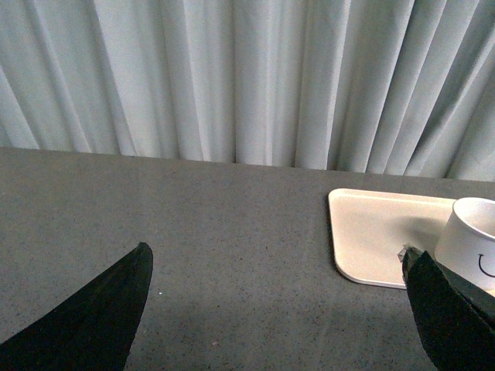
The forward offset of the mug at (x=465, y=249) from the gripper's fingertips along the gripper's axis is 20.9 cm.
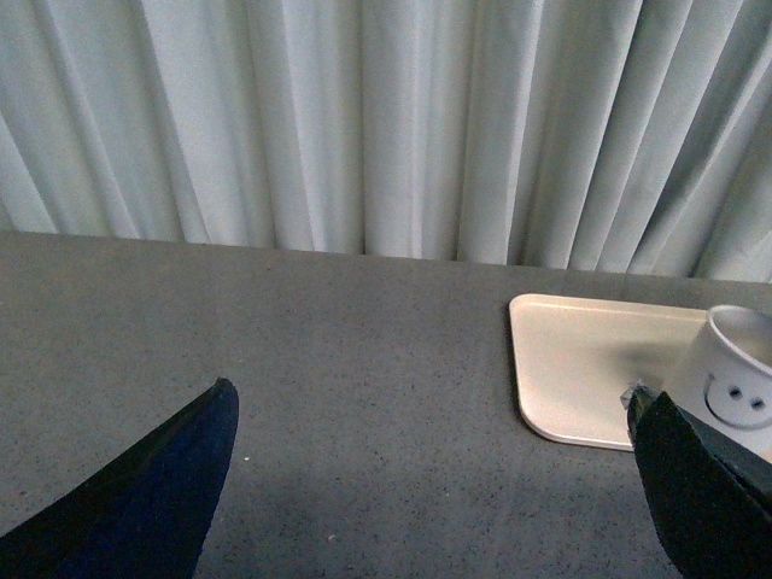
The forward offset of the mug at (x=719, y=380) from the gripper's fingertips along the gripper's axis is 21.4 cm.
